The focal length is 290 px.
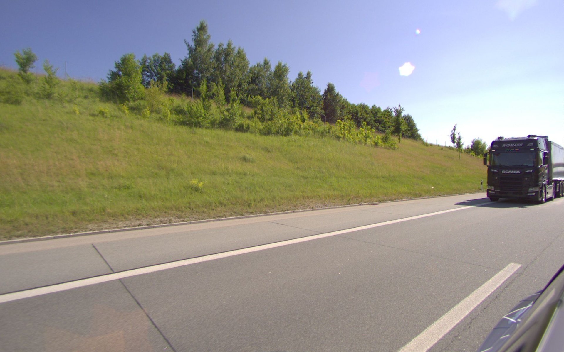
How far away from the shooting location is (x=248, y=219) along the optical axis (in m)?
9.85

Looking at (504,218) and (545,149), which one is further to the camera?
(545,149)

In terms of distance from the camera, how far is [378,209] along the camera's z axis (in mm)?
12516

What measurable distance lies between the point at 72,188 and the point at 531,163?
21.5m

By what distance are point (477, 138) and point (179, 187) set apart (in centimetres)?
8116

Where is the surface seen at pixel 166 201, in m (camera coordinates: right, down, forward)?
(-4.09, 1.04, 10.68)

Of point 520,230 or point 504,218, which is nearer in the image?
point 520,230

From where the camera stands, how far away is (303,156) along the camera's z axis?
72.2ft

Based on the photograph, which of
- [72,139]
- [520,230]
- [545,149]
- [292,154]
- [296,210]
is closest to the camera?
[520,230]

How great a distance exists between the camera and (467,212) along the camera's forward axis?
11550mm

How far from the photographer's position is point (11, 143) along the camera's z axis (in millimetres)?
11346

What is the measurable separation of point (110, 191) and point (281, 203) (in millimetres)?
6733

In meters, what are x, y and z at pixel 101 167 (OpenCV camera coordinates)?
(-7.01, -0.20, 11.56)

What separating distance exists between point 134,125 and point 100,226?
10.5m

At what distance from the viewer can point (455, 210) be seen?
39.9 feet

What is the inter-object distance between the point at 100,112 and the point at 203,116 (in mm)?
6515

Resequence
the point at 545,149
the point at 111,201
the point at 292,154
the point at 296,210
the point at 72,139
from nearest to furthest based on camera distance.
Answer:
the point at 111,201 < the point at 296,210 < the point at 72,139 < the point at 545,149 < the point at 292,154

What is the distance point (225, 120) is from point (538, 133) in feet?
65.7

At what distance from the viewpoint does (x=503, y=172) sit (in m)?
16.8

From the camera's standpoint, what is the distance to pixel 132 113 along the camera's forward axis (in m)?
19.0

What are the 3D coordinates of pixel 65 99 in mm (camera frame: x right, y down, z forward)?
(-12740, -4208, 17416)

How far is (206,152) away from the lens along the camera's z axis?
1692 cm

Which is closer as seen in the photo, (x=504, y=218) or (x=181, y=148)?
(x=504, y=218)
